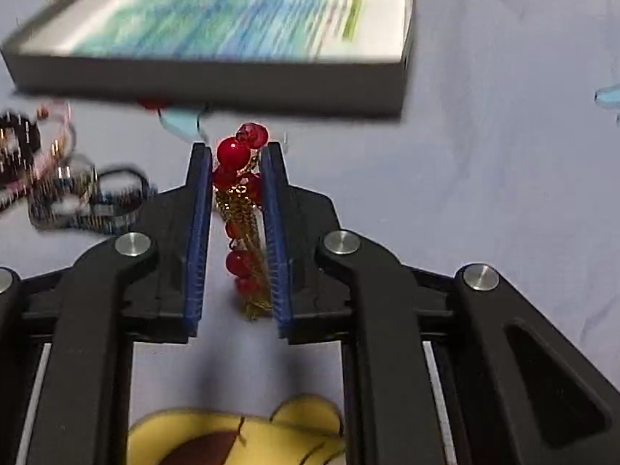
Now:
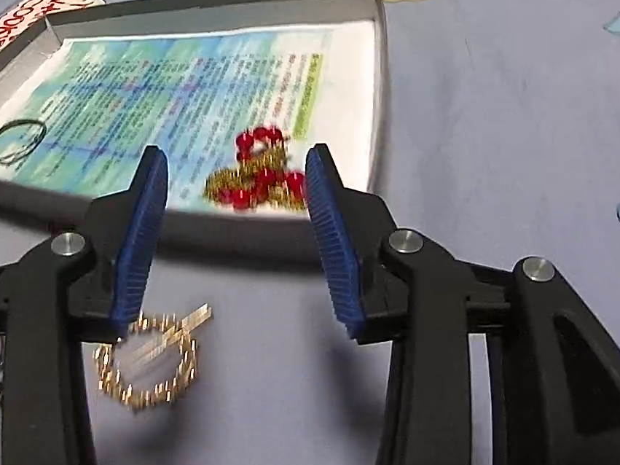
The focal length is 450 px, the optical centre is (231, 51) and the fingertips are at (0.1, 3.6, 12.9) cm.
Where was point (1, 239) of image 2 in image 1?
[92, 113]
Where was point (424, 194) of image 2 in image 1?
[444, 74]
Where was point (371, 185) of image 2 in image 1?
[402, 68]
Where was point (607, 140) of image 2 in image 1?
[587, 52]
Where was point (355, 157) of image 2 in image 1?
[390, 50]
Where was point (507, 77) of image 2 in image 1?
[510, 8]
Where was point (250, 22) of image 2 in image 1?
out of view
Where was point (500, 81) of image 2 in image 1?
[504, 10]
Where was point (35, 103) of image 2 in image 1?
[114, 22]
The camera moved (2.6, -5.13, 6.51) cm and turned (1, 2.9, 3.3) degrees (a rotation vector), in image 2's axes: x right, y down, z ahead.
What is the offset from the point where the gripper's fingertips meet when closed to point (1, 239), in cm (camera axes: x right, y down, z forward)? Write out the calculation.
In image 1: (92, 113)
Lens distortion: too large to triangulate
Depth ≈ 20.6 cm
Right of the camera ≈ -12.6 cm
Down from the camera ≈ 10.3 cm
From the fingertips = (right, down, depth) - fingertips = (-12.6, 10.3, 20.6) - (0.1, 3.6, 12.9) = (-12.7, 6.7, 7.7) cm
Would closing now pinch that exact spot? no
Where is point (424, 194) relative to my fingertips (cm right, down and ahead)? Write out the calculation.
In image 1: (444, 74)
Lens distortion: too large to triangulate
Depth ≈ 17.4 cm
Right of the camera ≈ 8.3 cm
Down from the camera ≈ 6.2 cm
From the fingertips = (right, down, depth) - fingertips = (8.3, 6.2, 17.4) - (0.1, 3.6, 12.9) = (8.2, 2.6, 4.5) cm
Would closing now pinch that exact spot? no
